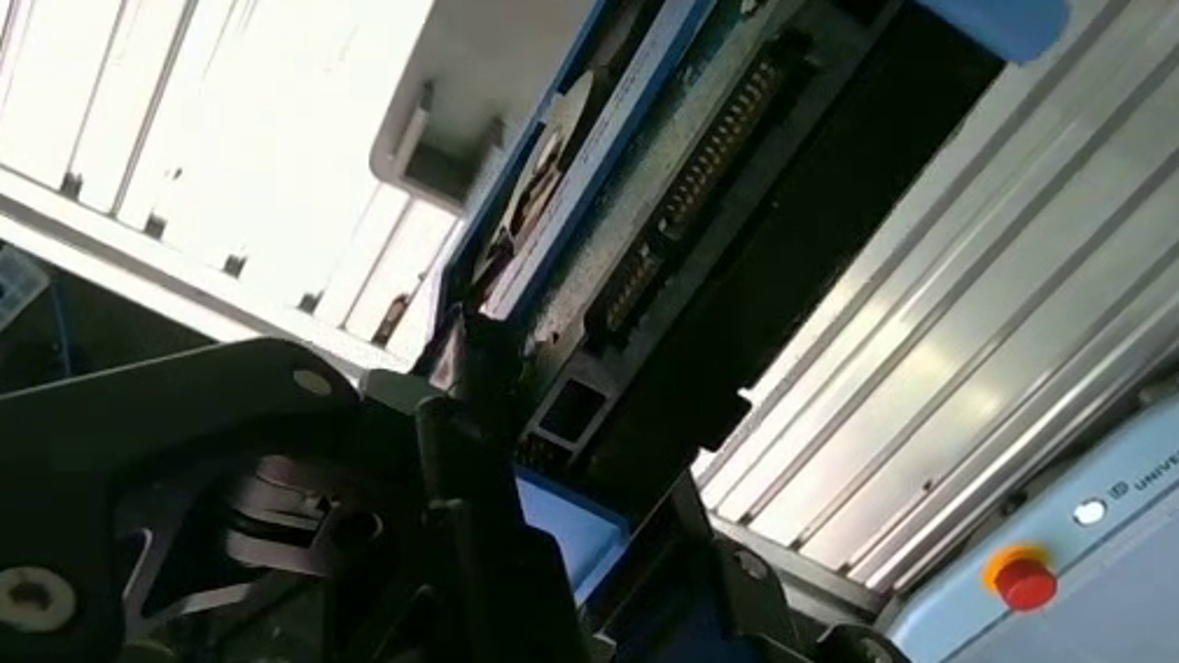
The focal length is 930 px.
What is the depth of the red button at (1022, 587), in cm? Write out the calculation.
Actual size ≈ 3.0 cm
Endpoints: (1006, 604), (1045, 565)
Size in the image = √((1045 - 1006)² + (604 - 565)²) = 55 px
Depth = focal length · actual size / size in the image = 930 · 3.0 / 55 = 50.7 cm
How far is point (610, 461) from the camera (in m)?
0.12
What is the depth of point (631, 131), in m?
0.14
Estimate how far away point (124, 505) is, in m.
0.09
